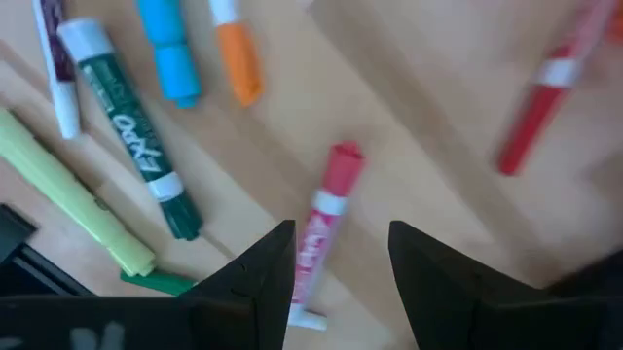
Relative to where the jaws point in the wrist view, the red marker at pixel (561,68) is 52 millimeters up.
Relative to where the jaws point in the wrist view, the green marker at pixel (83,35) is 66 millimeters up.
The gripper's remaining advance to be level with the red marker at pixel (561,68) is 54 millimeters.
The TCP must translate sideways to align with the green marker at pixel (83,35), by 113 millimeters to the left.
